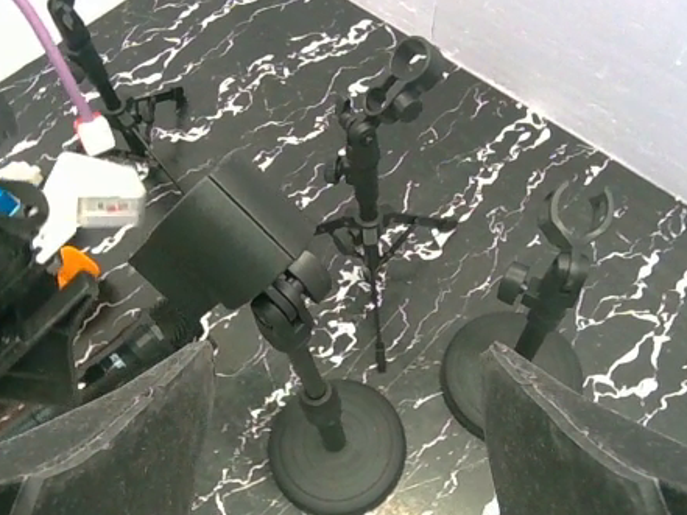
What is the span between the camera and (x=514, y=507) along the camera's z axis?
116 mm

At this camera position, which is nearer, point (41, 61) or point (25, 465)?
point (25, 465)

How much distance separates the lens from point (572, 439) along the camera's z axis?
3.42 inches

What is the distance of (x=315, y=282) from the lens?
0.862 feet

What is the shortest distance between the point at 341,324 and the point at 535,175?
9.80 inches

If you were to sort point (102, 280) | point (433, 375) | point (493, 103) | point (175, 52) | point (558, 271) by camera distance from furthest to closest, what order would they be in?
point (175, 52) → point (493, 103) → point (102, 280) → point (433, 375) → point (558, 271)

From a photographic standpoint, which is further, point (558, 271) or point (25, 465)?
point (558, 271)

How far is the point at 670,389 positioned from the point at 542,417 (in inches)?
18.39

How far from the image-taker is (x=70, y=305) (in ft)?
1.19

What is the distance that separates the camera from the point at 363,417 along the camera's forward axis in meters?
0.49

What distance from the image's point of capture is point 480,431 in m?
0.48

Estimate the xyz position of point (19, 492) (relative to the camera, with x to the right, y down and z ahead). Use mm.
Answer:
(-34, 25, 63)

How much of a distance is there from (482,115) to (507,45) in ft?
0.24

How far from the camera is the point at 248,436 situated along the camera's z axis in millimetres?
501

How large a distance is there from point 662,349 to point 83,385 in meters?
0.48

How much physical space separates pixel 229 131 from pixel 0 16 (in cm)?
33.8

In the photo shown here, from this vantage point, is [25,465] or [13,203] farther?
[13,203]

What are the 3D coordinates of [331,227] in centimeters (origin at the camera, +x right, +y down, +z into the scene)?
(-1.0, -2.5, 52.6)

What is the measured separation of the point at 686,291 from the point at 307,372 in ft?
1.28

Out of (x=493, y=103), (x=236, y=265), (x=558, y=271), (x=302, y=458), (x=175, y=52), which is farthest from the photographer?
(x=175, y=52)

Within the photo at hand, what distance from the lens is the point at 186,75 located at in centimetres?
71.7

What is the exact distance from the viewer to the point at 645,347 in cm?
51.4

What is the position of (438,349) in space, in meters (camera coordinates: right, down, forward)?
(0.082, 0.080, 0.527)
